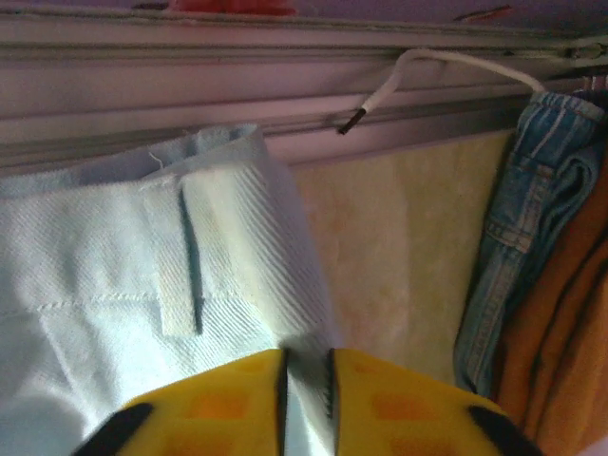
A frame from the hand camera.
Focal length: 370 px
Is the mustard cloth @ (560, 313) to your left, gripper-wise? Write 1 for yes and 0 for no.
0
Robot self-check: advance 10 inches in gripper direction; still short of the mustard cloth @ (560, 313)? Write 1 for yes and 0 for no.
0
